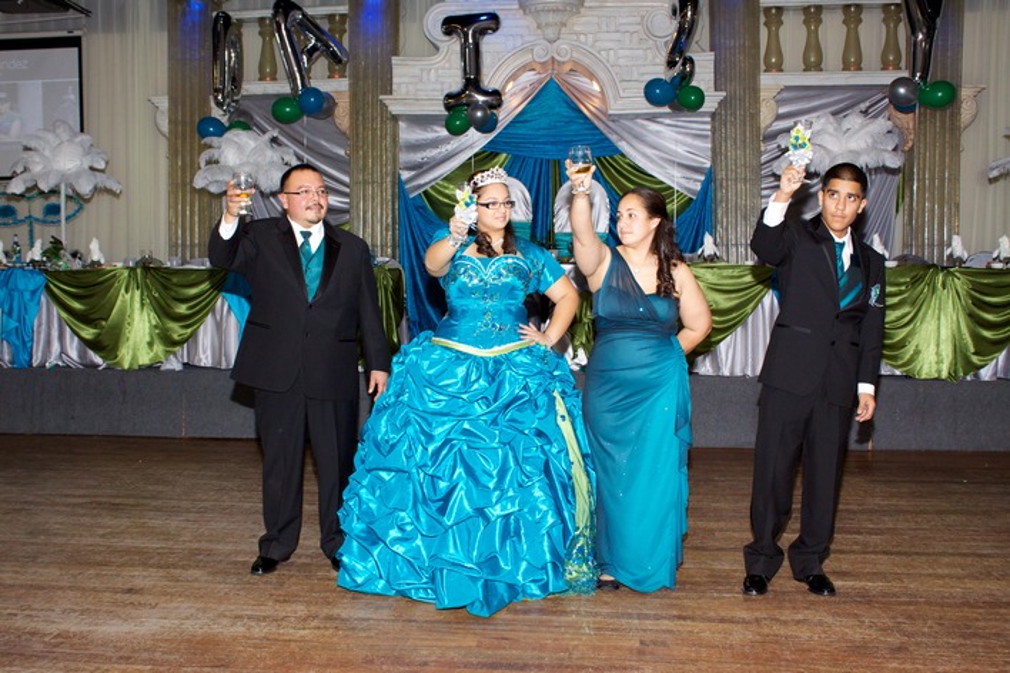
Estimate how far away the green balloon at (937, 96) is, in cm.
879.7
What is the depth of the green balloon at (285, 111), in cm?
939.1
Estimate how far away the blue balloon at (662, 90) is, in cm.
885.9
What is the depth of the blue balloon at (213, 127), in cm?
939.8
